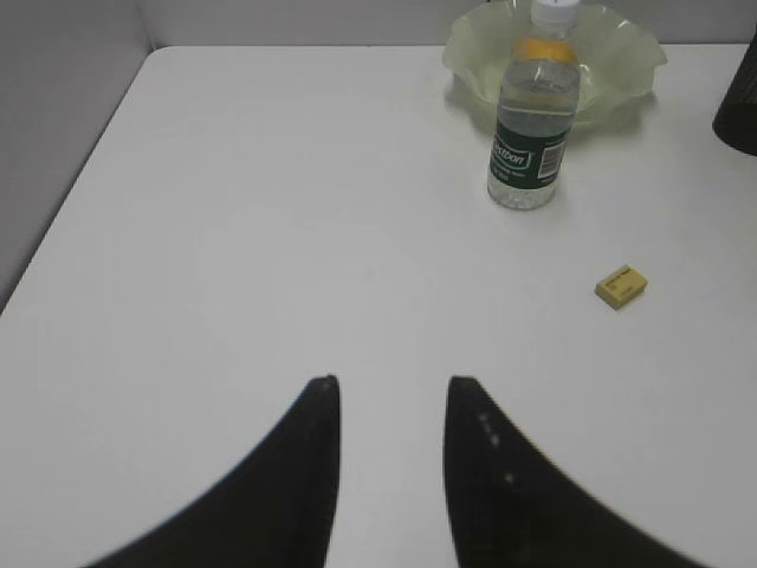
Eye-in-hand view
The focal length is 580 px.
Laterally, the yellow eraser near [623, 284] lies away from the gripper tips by 0.176 meters right.
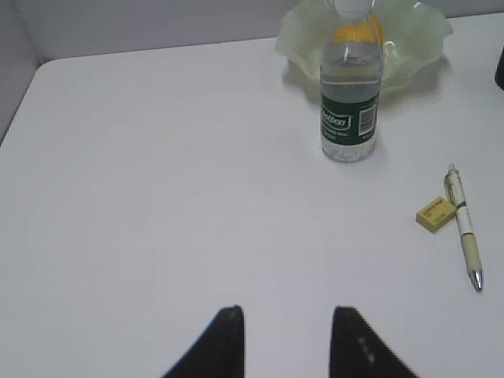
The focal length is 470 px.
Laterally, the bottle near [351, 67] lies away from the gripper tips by 0.064 meters right.
